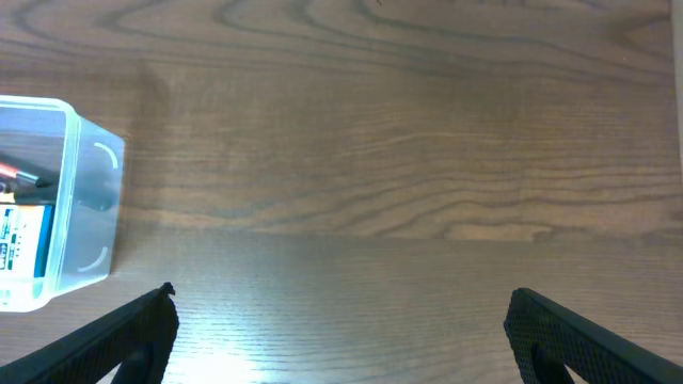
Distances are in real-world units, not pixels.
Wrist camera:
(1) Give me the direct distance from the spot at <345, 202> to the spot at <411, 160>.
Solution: 9.1cm
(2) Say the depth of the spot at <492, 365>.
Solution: 37.8cm
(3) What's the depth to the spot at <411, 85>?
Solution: 41.3cm
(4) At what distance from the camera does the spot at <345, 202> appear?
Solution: 39.7cm
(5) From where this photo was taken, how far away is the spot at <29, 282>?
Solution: 36.2cm
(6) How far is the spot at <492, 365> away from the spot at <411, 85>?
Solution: 33.0cm
